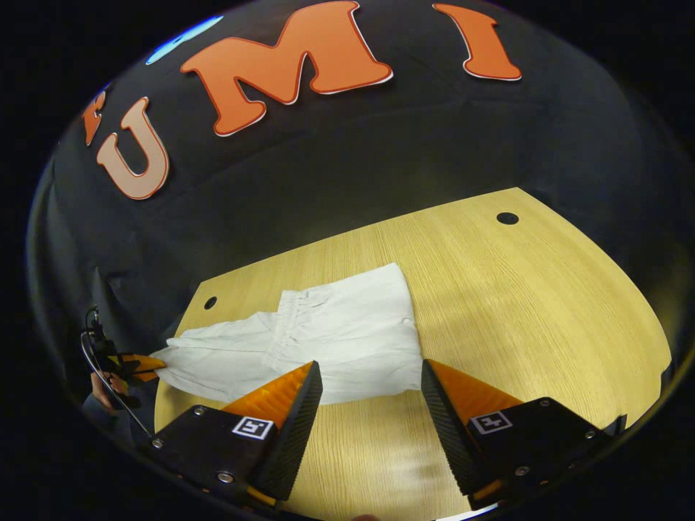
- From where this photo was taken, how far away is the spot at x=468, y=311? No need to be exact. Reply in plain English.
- Estimated at 32 cm.
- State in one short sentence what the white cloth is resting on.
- The white cloth is on the light wooden table.
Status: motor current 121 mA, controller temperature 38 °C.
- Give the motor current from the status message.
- 121 mA
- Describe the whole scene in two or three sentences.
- A wide fisheye view shows a light wooden table with a white garment laid out on it, in front of a dark cloth backdrop carrying large letters, mostly orange. Two black and orange gripper fingers with square markers reach in from the bottom edge. At the left, a hand is near another orange-tipped gripper at the end of the garment.
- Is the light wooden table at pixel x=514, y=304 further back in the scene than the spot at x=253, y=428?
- Yes
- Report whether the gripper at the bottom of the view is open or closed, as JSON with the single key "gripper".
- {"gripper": "open"}
